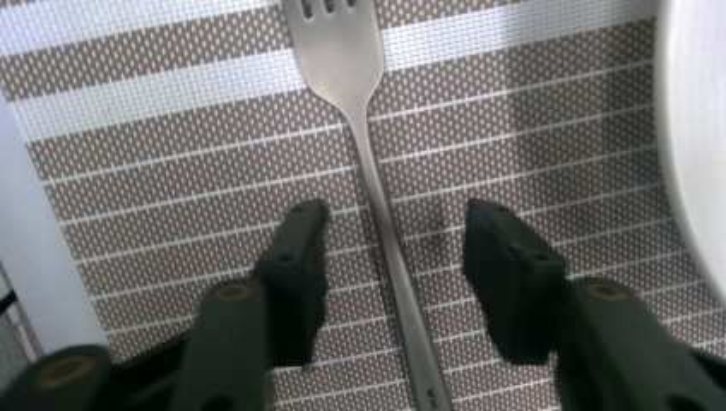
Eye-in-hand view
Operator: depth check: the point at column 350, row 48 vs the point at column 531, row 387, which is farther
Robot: The point at column 531, row 387
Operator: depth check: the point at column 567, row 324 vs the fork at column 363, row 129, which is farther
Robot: The fork at column 363, row 129
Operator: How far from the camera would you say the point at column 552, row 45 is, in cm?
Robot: 10.7 centimetres
